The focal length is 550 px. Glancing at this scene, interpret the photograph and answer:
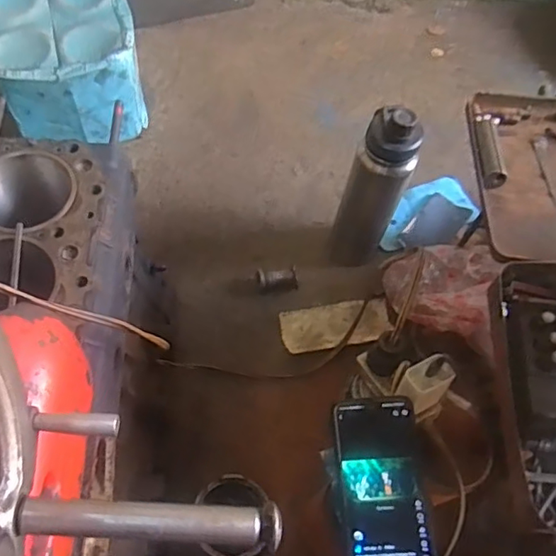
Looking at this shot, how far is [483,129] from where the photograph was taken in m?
0.545

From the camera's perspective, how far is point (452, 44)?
1.206 metres

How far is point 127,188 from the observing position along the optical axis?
0.587m

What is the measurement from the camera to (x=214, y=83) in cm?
109.3

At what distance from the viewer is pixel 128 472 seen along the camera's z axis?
617 mm

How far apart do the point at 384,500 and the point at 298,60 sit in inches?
35.78

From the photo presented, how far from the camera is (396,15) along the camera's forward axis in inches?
48.70

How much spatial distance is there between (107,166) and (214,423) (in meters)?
0.359

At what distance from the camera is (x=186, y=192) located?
949 millimetres

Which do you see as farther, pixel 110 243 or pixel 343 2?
pixel 343 2

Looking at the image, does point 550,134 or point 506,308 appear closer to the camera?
point 506,308

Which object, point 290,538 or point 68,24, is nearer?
point 290,538

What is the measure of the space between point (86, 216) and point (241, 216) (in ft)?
1.398

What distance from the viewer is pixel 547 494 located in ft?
1.253

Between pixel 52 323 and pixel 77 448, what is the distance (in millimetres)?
95

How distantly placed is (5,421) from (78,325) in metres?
0.284

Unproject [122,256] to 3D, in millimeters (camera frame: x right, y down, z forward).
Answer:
(-158, -22, 547)

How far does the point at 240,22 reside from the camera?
3.892 feet

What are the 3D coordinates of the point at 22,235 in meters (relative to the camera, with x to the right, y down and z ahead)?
(-0.242, -0.040, 0.505)

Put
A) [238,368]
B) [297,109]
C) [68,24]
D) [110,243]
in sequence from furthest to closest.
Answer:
[297,109], [68,24], [238,368], [110,243]

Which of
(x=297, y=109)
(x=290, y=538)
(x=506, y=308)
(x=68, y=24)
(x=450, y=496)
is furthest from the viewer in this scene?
(x=297, y=109)

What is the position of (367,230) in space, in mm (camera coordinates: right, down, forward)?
(129, -66, 831)

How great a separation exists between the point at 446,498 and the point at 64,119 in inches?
31.13
